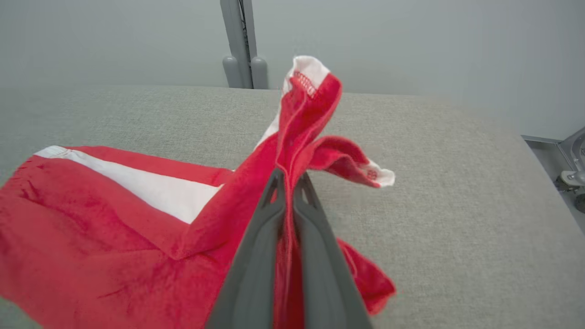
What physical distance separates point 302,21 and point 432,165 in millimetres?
388

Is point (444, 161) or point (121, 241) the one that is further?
point (444, 161)

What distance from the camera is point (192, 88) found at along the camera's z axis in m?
0.314

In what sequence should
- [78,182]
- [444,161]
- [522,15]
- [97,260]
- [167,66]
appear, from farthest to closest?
[167,66] → [522,15] → [444,161] → [78,182] → [97,260]

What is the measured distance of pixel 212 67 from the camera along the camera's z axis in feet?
1.838

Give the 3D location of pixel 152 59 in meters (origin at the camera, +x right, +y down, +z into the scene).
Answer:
(-0.346, -0.254, 0.547)

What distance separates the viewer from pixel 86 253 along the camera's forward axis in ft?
0.535

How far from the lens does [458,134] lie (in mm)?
268

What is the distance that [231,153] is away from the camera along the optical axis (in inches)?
9.31

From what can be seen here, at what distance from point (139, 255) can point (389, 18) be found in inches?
21.47

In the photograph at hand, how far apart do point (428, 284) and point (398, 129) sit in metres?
0.167

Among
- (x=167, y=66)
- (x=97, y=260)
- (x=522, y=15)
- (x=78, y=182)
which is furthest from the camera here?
(x=167, y=66)

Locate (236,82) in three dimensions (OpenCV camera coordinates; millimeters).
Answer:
(-144, -206, 586)

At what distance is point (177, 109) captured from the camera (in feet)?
0.916

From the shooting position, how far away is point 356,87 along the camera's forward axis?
0.585 m

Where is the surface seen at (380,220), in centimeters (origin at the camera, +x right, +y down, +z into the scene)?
(8.1, 5.4, 20.2)

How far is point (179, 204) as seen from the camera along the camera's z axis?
191 millimetres

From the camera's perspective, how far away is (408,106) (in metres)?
0.300

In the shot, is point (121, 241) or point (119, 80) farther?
point (119, 80)

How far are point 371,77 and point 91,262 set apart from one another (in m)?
0.598

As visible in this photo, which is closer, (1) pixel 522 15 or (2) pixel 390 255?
(2) pixel 390 255

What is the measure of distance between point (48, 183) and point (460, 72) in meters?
0.734

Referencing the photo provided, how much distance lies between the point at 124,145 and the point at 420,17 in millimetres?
549
